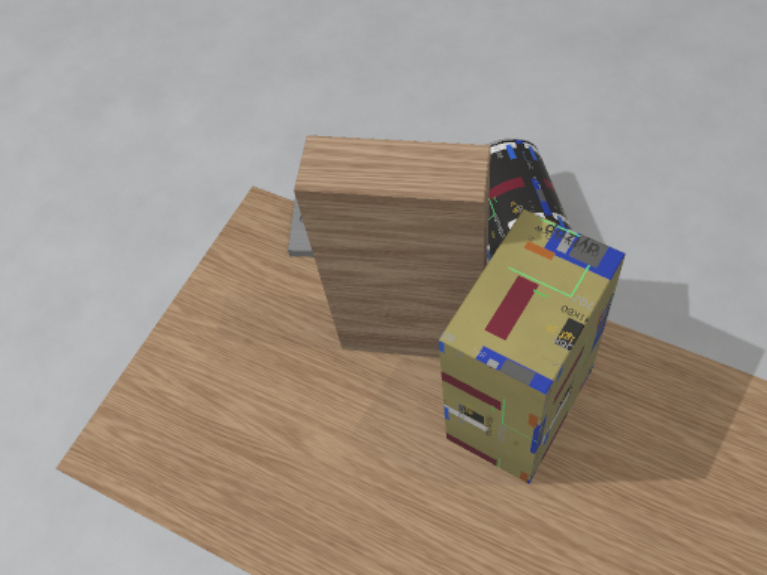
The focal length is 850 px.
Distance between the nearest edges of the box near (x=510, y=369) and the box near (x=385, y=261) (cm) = 0.7 cm
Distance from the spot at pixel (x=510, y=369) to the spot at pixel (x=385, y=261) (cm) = 11.4 cm
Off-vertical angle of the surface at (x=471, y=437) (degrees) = 0°
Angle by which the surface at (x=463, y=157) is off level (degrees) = 0°
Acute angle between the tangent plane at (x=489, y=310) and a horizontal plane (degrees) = 0°
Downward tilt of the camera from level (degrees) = 59°
